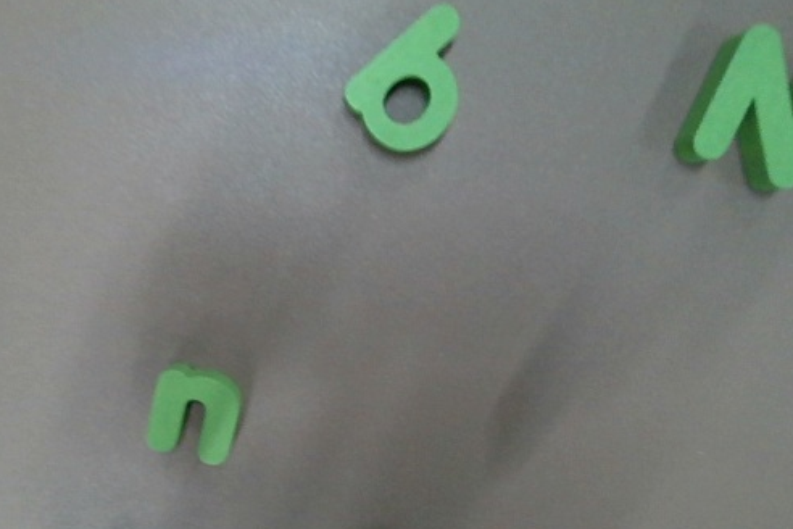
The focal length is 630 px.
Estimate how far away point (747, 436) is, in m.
0.174
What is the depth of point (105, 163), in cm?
16.0
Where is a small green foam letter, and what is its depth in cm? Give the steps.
Position in the image: (411, 58)
Edge pixels: (390, 46), (453, 117)
Apparent size = √((453 − 390)² + (117 − 46)²) = 95 px
Actual size ≈ 2.3 cm
Distance from the camera = focal length × actual size ÷ apparent size = 630 × 2.3 ÷ 95 = 15.3 cm
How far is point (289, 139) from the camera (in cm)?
15.9
